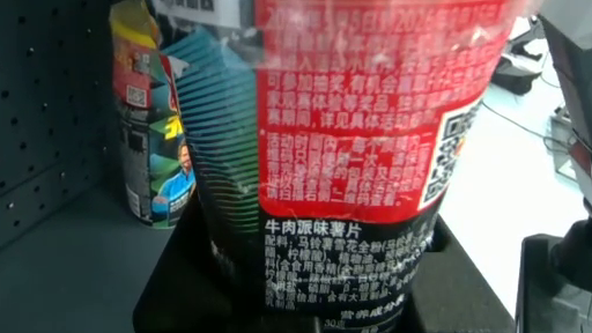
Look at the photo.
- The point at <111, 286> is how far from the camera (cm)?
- The distance from the camera to the point at <111, 286> is 31.6 cm.
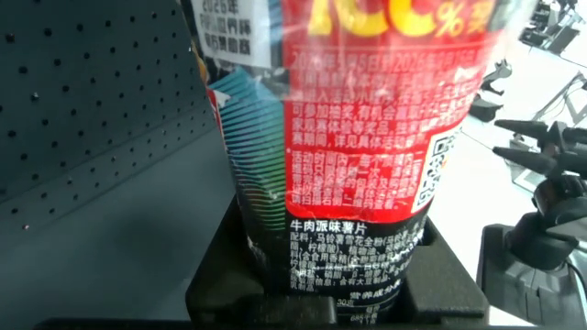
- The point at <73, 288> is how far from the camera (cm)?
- The distance from the camera to the point at <73, 288> is 27.0 cm.
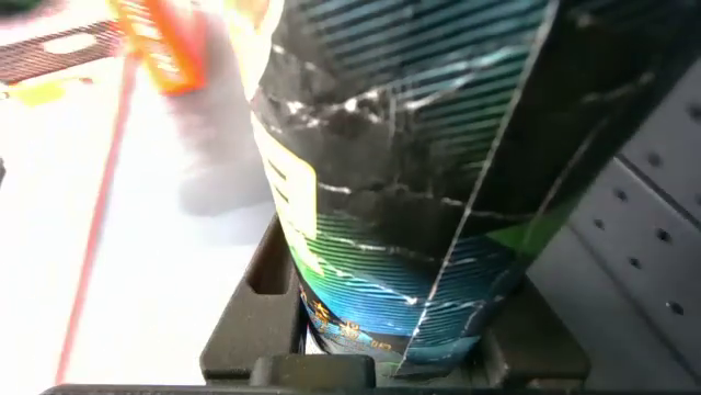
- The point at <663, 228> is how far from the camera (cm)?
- The distance from the camera to the point at <663, 228> is 15.8 cm.
